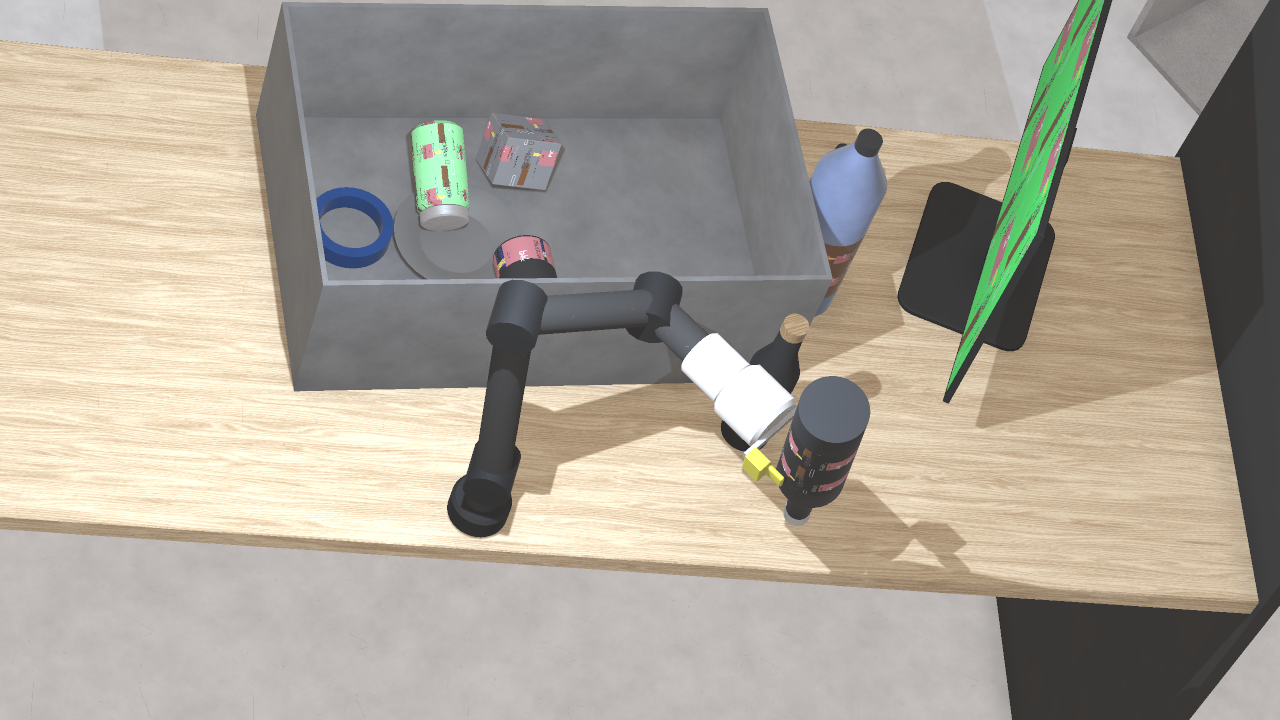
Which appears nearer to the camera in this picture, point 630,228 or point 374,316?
point 374,316

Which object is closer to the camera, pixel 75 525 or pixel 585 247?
pixel 75 525

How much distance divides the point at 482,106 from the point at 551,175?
12.1cm

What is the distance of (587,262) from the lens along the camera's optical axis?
162.60 inches

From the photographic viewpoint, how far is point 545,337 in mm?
3927

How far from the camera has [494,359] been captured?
3.630m

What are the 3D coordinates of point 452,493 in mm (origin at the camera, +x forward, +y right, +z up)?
(3869, -214, -153)

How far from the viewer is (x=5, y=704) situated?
14.941ft

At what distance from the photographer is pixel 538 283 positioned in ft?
12.555

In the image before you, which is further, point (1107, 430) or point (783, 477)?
point (1107, 430)

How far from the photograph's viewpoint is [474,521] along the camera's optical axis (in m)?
3.855

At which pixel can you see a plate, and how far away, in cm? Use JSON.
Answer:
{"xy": [457, 244], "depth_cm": 409.4}

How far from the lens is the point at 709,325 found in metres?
3.966

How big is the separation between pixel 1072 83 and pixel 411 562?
133.9 centimetres

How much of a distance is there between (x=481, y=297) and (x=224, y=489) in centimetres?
36.4

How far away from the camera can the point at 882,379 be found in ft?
13.585

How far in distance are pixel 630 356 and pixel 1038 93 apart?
2.237 ft

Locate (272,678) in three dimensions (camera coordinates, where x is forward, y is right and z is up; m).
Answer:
(4.669, -0.507, -0.439)
